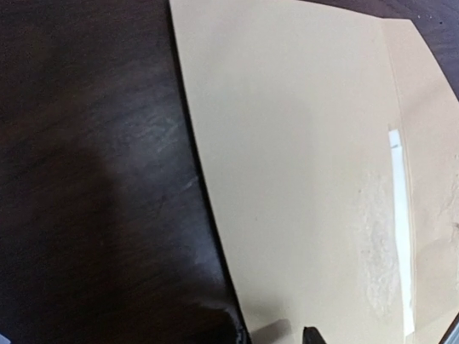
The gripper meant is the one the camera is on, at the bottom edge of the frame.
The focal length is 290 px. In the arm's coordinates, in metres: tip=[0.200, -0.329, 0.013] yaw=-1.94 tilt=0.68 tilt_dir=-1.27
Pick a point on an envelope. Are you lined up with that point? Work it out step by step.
Envelope: pixel (298, 174)
Spot straight below the gripper: (263, 331)
Offset right in the picture ~ 0.013 m
Offset up in the picture ~ 0.059 m
Picture right, in the arm's axes = (cos(yaw), sin(yaw)) = (cos(-1.94), sin(-1.94)) = (-0.361, -0.933)
Picture up, in the arm's axes = (-sin(yaw), cos(yaw)) = (0.933, -0.361)
Move = offset right * picture right + offset up * picture up = 0.013 * (-0.361, -0.933) + 0.059 * (0.933, -0.361) = (0.050, -0.033) m
Goal = tip + move = (0.200, -0.329) + (0.050, -0.033) = (0.250, -0.362) m
Length of the move = sqrt(0.050**2 + (-0.033)**2) = 0.060 m
Lined up (within 0.02 m)? 0.060 >= 0.02, so no
